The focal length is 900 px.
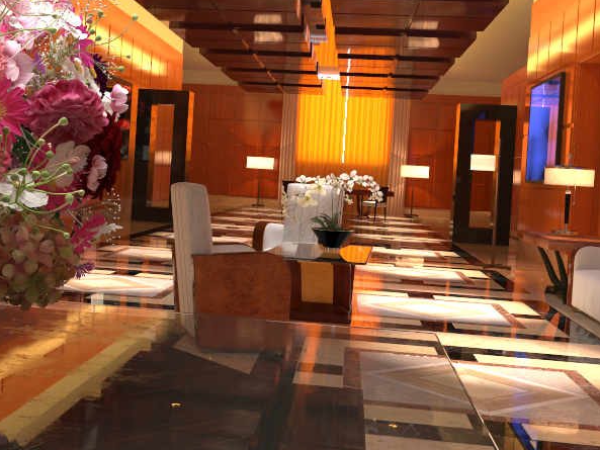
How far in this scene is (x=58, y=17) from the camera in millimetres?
1067

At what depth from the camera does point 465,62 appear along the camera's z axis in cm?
2330

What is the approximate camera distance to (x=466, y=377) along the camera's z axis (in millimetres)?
5030

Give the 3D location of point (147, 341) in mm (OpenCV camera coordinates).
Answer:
(-266, 203, 1556)

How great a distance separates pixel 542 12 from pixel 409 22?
2.26 metres

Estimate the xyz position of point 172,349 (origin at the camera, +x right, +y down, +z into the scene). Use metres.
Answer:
(-0.21, 0.21, 1.50)

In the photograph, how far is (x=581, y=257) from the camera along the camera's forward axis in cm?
800

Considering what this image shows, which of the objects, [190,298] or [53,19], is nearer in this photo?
[53,19]

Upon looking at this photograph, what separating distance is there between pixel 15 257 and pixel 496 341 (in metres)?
5.57

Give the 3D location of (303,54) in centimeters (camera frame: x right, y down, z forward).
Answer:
(6, -324, 1694)

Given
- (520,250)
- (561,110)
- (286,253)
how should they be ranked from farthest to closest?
(520,250) → (561,110) → (286,253)

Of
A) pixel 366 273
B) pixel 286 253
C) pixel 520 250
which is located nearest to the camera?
pixel 286 253

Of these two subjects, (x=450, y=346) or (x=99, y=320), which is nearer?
(x=99, y=320)

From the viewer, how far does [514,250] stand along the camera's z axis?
15.4 m

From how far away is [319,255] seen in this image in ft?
20.9

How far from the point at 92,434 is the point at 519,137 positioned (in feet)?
60.4

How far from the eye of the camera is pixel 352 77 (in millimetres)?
19995

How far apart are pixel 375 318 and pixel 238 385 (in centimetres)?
568

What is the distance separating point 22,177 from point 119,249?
1015 centimetres

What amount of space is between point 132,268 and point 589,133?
19.7 ft

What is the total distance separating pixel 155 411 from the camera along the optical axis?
3.68 ft

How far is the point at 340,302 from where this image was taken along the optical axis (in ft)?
21.8

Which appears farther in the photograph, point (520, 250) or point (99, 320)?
point (520, 250)
